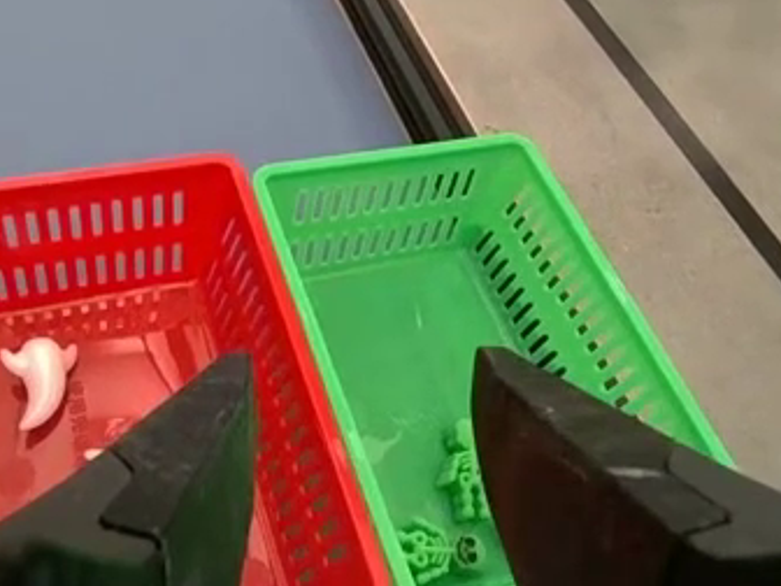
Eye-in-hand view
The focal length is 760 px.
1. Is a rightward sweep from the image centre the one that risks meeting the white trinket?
no
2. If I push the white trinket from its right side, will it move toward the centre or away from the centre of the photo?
away from the centre
